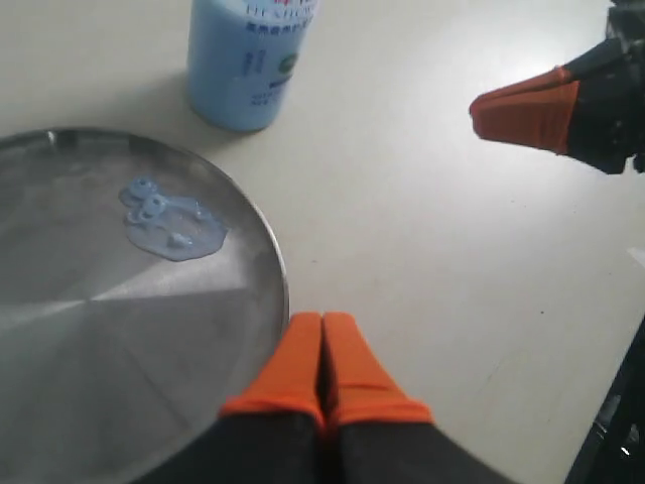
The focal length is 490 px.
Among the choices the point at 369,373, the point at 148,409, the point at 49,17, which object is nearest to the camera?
the point at 369,373

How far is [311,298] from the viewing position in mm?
379

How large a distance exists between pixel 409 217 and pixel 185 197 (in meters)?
0.19

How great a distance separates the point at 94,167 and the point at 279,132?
0.16 m

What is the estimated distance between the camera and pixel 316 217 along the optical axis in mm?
416

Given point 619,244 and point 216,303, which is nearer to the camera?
point 216,303

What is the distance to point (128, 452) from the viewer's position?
295mm

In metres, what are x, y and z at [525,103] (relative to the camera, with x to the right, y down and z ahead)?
(0.101, -0.057, 0.246)

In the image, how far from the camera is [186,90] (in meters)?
0.44

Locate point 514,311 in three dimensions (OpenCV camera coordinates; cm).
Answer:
(16.7, 7.9, 42.9)

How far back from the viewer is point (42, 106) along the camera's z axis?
397 millimetres

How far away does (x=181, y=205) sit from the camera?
377mm

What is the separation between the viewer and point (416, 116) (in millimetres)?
507

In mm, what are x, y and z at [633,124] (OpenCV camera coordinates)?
(141, -43, 225)

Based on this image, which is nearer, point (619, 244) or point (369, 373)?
point (369, 373)

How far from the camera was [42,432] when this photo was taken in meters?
0.29

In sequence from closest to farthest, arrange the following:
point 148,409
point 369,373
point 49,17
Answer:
1. point 369,373
2. point 148,409
3. point 49,17

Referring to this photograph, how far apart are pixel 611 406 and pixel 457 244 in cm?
17.8

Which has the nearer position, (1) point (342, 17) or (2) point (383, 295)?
(2) point (383, 295)

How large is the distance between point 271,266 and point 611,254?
1.134 ft

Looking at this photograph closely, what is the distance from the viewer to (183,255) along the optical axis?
0.36 m

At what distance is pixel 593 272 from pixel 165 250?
0.39 meters

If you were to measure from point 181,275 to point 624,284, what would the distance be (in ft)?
1.35
